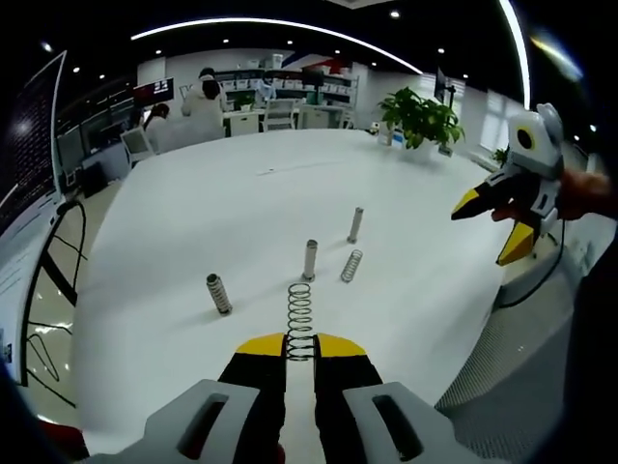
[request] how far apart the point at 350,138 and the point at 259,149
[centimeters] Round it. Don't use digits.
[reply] fifty-four centimetres
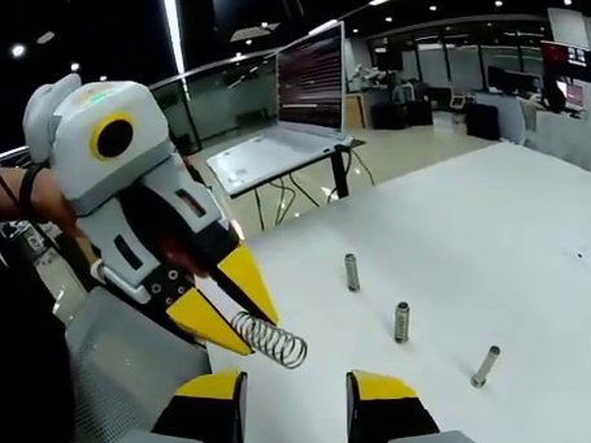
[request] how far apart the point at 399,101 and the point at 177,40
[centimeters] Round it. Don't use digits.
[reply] four hundred forty centimetres
